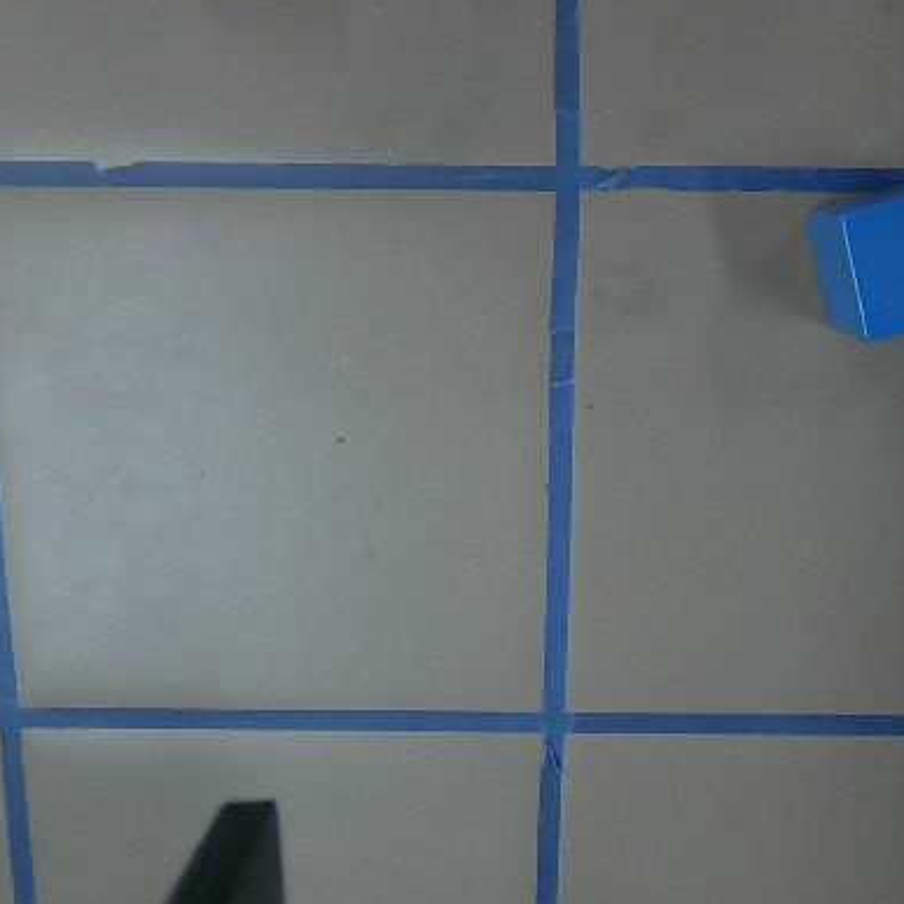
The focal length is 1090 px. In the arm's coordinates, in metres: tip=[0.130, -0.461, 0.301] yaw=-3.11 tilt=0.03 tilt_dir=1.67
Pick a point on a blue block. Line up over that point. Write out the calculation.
Blue block: pixel (900, 258)
Spot straight below the gripper: (551, 459)
Error right in the picture: about 0.128 m
Error up in the picture: about 0.083 m
Picture right, in the arm's axes = (cos(yaw), sin(yaw)) = (cos(-3.11), sin(-3.11)) = (-1.000, -0.032)
Picture up, in the arm's axes = (-sin(yaw), cos(yaw)) = (0.032, -1.000)
Move = error right * picture right + error up * picture up = 0.128 * (-1.000, -0.032) + 0.083 * (0.032, -1.000) = (-0.125, -0.087) m
Goal = tip + move = (0.130, -0.461) + (-0.125, -0.087) = (0.005, -0.548) m
Distance to move = sqrt((-0.125)^2 + (-0.087)^2) = 0.152 m
Lined up already (within 0.02 m)? 0.152 >= 0.02, so no
